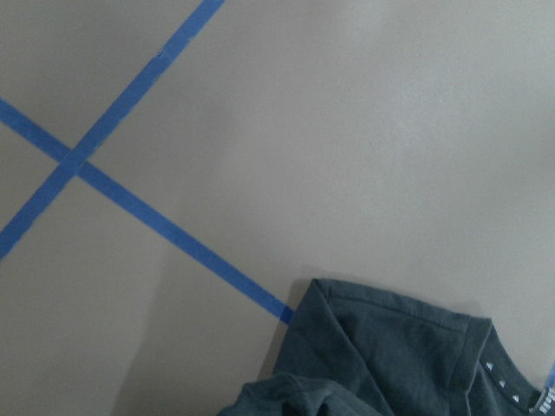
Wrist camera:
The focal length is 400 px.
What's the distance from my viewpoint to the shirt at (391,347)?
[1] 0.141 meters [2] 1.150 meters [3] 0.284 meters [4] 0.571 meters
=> 3
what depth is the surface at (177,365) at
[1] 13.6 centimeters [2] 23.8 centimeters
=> 2
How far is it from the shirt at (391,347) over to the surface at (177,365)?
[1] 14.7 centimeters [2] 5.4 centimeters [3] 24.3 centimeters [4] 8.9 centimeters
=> 1
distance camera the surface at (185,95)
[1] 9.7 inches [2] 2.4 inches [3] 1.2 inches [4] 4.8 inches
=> 1
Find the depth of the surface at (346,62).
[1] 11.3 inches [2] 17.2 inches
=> 1
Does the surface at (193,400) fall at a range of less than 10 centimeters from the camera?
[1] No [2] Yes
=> 1
